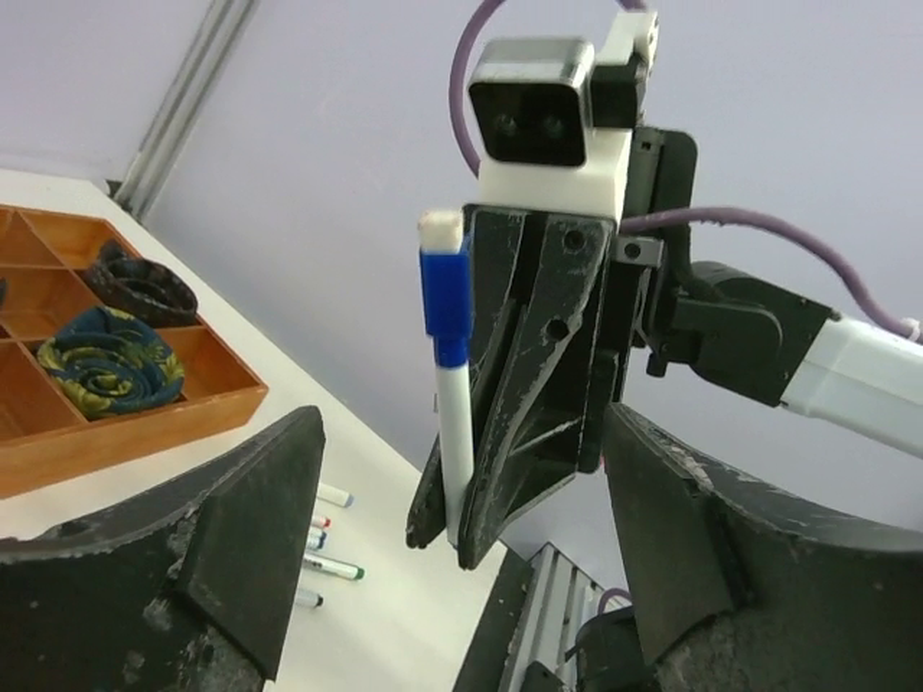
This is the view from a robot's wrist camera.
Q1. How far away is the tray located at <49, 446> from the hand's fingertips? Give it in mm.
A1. 315 mm.

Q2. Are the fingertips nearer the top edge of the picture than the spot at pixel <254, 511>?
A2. Yes.

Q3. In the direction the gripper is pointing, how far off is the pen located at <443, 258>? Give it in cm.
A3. About 1.5 cm.

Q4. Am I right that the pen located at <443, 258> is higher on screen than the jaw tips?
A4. Yes.

